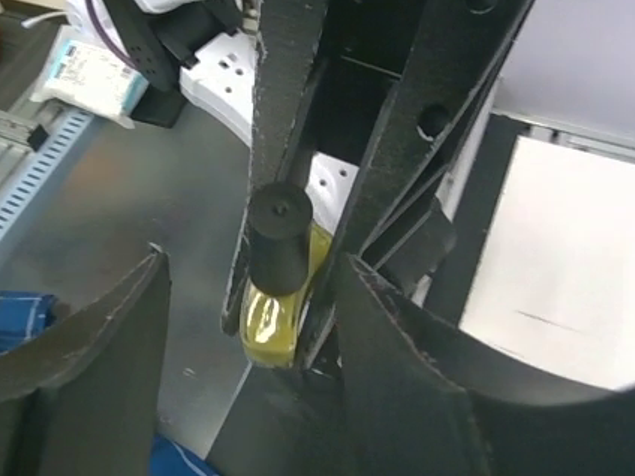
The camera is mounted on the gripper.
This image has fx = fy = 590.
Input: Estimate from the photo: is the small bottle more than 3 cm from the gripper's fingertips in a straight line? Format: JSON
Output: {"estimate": false}
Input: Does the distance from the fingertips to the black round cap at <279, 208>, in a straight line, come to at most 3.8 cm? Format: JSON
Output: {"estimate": true}
